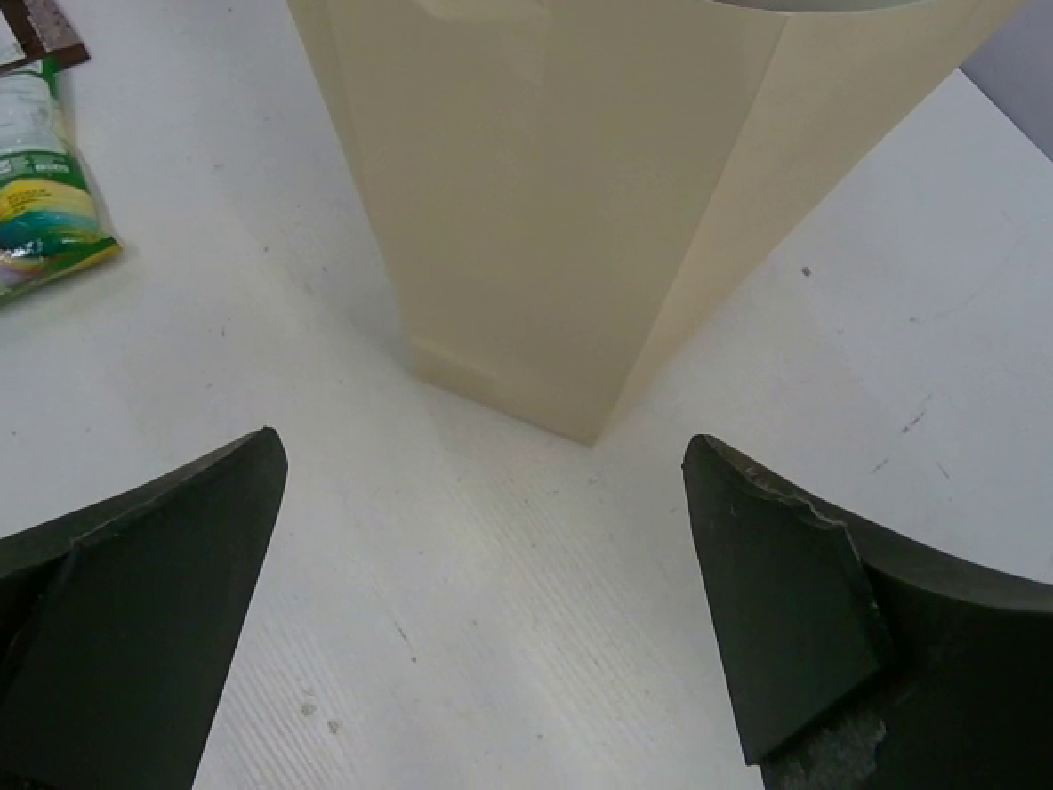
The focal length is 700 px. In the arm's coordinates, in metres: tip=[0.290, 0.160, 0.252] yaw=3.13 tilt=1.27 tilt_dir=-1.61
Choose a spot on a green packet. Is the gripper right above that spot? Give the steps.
Green packet: pixel (24, 228)
Spot straight below the gripper: (454, 570)
Error right in the picture ≈ -0.243 m
Error up in the picture ≈ 0.171 m
Picture right, in the arm's axes = (cos(yaw), sin(yaw)) = (cos(3.13), sin(3.13)) = (-1.000, 0.012)
Picture up, in the arm's axes = (-sin(yaw), cos(yaw)) = (-0.012, -1.000)
Move = error right × picture right + error up × picture up = -0.243 × (-1.000, 0.012) + 0.171 × (-0.012, -1.000) = (0.241, -0.174) m
Target = tip + move = (0.290, 0.160) + (0.241, -0.174) = (0.531, -0.014) m
Distance to move = √(0.241² + (-0.174)²) = 0.297 m
Lined up (within 0.02 m)? 0.297 ≥ 0.02, so no
